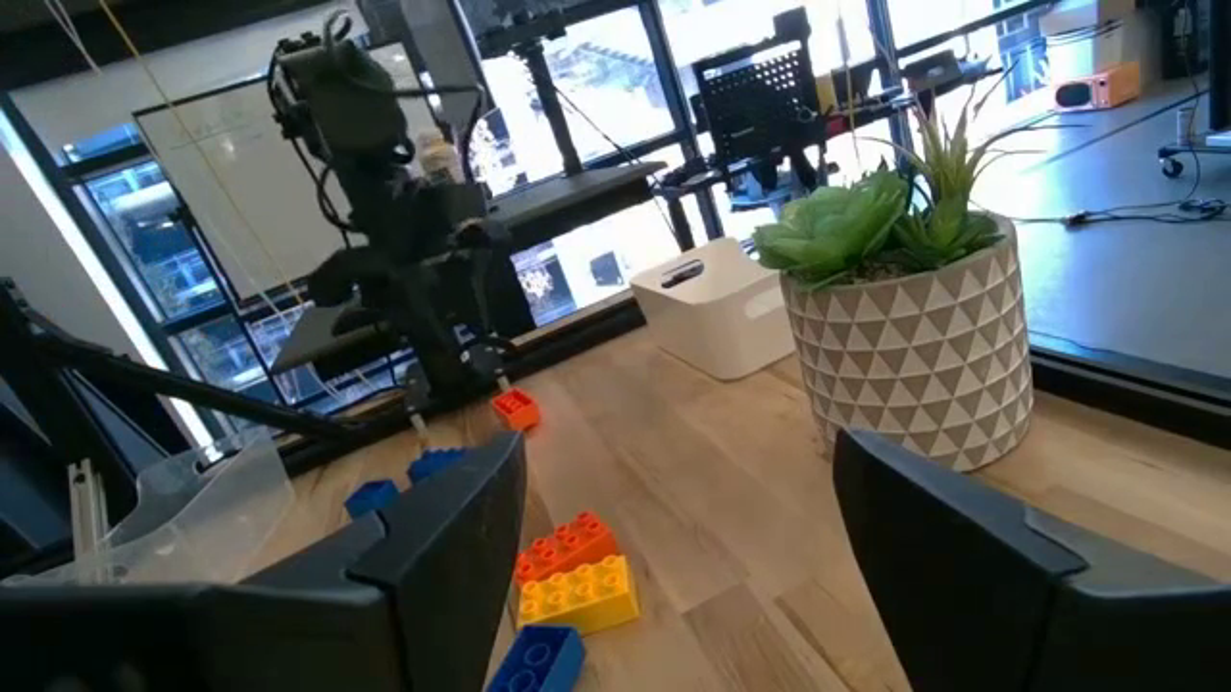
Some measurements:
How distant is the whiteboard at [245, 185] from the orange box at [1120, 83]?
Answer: 487.4cm
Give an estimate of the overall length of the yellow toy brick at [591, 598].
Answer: 6.5cm
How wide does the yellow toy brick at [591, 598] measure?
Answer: 3.3cm
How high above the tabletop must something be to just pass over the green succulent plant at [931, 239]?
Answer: 14.7cm
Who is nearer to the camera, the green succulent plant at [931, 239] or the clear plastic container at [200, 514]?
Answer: the green succulent plant
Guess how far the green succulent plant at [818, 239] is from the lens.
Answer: 34.4cm
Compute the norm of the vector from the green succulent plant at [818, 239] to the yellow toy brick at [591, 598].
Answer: 23.2cm
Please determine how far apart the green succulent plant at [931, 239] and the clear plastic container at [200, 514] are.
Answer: 58.6cm
